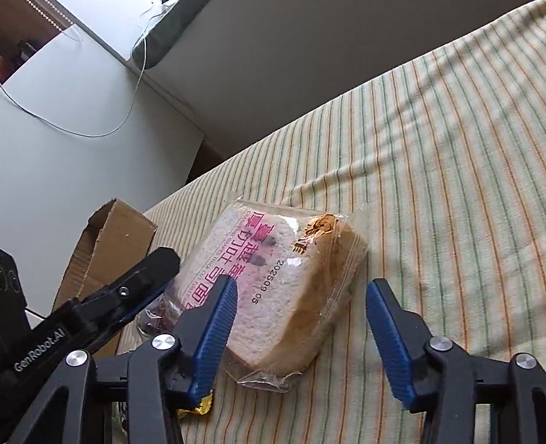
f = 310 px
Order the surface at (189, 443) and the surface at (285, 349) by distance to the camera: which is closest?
surface at (285, 349)
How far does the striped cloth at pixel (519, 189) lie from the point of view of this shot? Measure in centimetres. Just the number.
10.5
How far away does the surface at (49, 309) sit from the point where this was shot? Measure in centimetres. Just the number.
41.7
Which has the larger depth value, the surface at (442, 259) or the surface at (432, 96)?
surface at (432, 96)
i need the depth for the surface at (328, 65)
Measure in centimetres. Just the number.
60.3
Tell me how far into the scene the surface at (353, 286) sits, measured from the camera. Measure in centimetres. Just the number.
14.7
